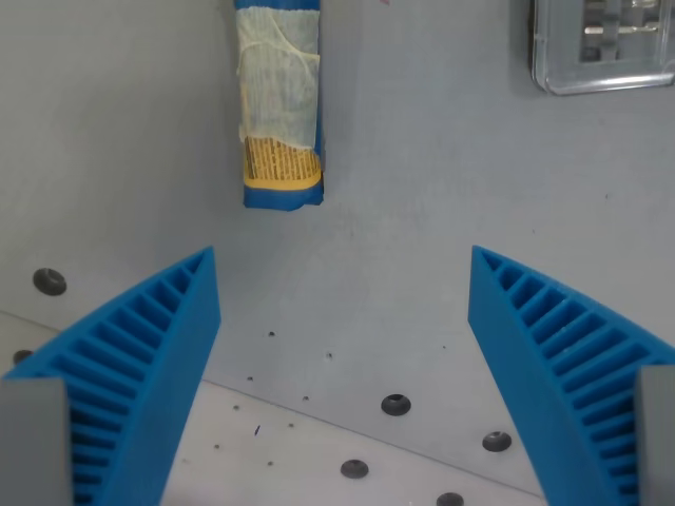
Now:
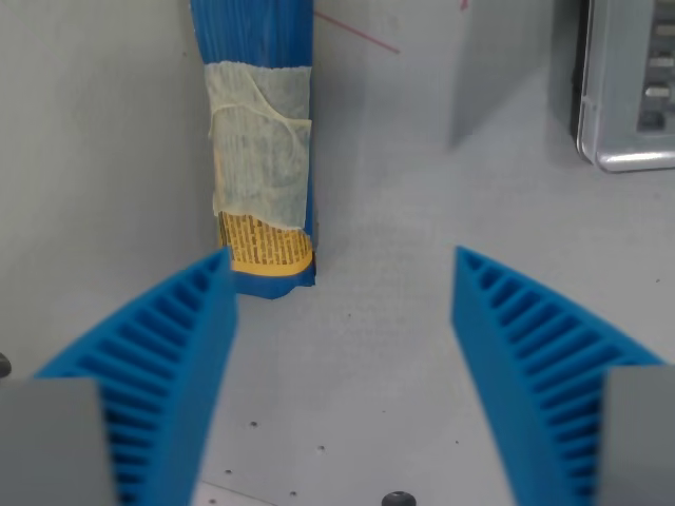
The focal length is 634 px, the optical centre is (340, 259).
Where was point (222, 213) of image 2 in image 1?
[247, 138]
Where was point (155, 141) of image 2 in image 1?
[191, 82]
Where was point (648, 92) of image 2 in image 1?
[586, 30]
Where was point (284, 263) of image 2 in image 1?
[298, 178]
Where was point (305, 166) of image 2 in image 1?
[315, 94]
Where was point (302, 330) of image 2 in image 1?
[311, 247]
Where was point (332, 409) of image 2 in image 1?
[338, 319]
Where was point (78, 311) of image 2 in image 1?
[124, 233]
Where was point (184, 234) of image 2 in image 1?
[213, 163]
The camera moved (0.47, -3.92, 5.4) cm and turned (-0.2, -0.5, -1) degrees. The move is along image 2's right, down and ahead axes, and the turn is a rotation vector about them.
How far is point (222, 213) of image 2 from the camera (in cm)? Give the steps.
In image 1: (247, 138)
Lens distortion: small
With the camera's turn undone = (247, 138) rotated by (0.2, 0.5, 1) degrees = (255, 134)
Parallax in y = 134 − 213 = -79 px
Pixels from centre = 134 − 259 = -125 px
Depth = (focal length × move down − pixels from centre × move ahead) ÷ parallax = (634 × (-3.92) − (-125) × 5.4) ÷ (-79) = (-2485.28 − (-675)) ÷ (-79) = -1810.28 ÷ (-79) = 22.9 cm
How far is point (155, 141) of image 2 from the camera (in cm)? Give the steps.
In image 1: (191, 82)
Lens distortion: small
With the camera's turn undone = (191, 82) rotated by (0.2, 0.5, 1) degrees = (200, 77)
Parallax in y = 77 − 141 = -64 px
Pixels from centre = 77 − 259 = -182 px
Depth = (focal length × move down − pixels from centre × move ahead) ÷ parallax = (634 × (-3.92) − (-182) × 5.4) ÷ (-64) = (-2485.28 − (-982.8)) ÷ (-64) = -1502.48 ÷ (-64) = 23.5 cm
